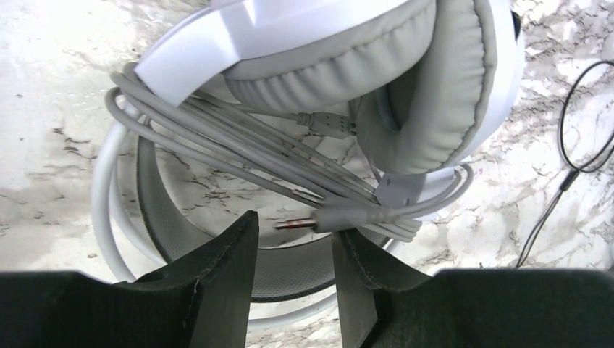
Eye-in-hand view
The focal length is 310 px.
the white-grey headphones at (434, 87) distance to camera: 0.118m
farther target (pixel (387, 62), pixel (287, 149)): Pixel (287, 149)
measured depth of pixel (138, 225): 0.182m
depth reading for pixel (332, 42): 0.097m
